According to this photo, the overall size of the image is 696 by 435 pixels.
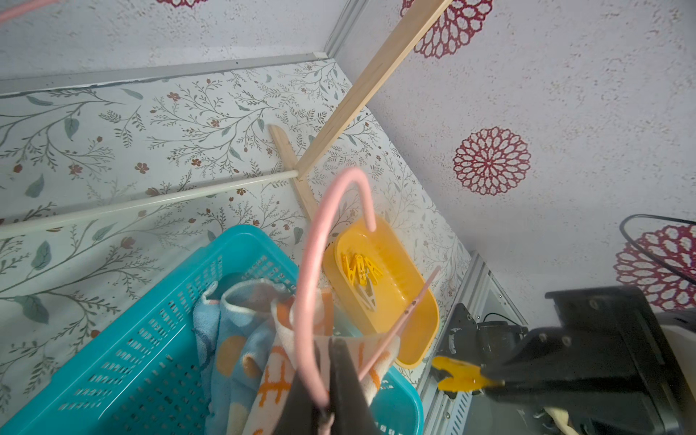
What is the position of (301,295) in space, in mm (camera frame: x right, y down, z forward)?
(-8, 20, 65)

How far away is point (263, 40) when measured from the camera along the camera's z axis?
1.863ft

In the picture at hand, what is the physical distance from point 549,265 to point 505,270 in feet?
0.339

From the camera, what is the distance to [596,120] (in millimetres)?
493

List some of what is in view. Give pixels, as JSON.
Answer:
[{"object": "small yellow plastic clothespin", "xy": [456, 373]}, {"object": "pink wire hanger", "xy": [302, 302]}]

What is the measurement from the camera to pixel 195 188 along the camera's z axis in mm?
376

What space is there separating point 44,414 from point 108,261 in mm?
162

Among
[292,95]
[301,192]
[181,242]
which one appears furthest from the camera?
[292,95]

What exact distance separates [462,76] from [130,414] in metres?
0.823

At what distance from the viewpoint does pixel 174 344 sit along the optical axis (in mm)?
298

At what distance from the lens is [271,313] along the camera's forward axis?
0.307 metres

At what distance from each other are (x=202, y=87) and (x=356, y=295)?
448 millimetres

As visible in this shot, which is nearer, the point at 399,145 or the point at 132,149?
the point at 132,149

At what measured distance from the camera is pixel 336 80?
0.678m

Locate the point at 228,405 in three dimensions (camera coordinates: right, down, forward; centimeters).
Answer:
(-11.1, 19.3, 26.3)

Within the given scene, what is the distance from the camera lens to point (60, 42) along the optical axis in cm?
33.2

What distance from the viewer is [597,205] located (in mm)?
542
